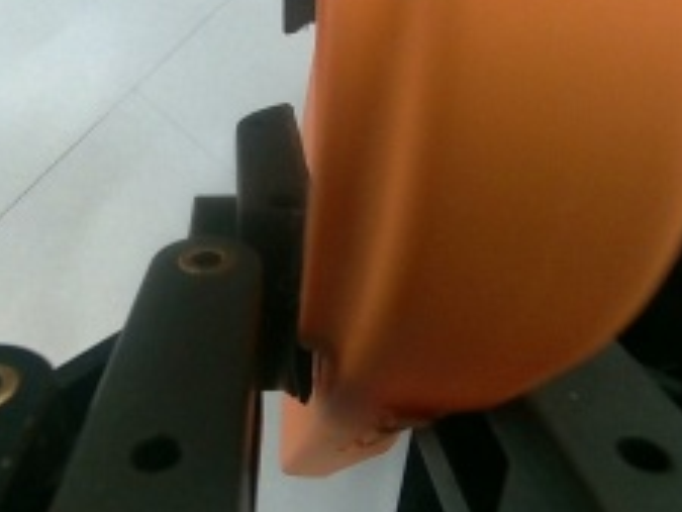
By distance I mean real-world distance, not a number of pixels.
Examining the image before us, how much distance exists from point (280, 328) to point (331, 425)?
0.01m

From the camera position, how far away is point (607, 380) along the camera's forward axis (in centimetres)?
6.9

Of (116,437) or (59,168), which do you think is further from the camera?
(59,168)

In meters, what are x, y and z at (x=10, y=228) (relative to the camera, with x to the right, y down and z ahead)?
(-0.121, -0.010, 0.229)

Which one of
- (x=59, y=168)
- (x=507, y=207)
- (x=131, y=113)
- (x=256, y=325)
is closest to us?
(x=507, y=207)

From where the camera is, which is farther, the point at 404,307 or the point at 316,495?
the point at 316,495

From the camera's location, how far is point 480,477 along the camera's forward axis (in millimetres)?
75

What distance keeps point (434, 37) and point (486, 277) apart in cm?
2.0

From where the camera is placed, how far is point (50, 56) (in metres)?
0.28

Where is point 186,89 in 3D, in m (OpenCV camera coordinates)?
(-0.080, -0.086, 0.330)

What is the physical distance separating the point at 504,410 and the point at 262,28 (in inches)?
14.68

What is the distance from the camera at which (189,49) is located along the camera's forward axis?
1.135ft

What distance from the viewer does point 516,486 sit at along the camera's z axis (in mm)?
66

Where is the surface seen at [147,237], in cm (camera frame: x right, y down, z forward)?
(-8.2, -0.8, 26.9)

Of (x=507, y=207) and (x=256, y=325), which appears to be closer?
(x=507, y=207)

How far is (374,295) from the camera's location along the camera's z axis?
2.44 inches

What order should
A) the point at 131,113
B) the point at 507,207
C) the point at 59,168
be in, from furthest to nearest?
1. the point at 131,113
2. the point at 59,168
3. the point at 507,207

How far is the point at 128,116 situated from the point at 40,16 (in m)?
0.06

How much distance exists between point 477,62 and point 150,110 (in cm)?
28.3

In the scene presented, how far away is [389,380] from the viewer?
69 millimetres

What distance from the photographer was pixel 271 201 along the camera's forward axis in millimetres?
97

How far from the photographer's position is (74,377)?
74 millimetres
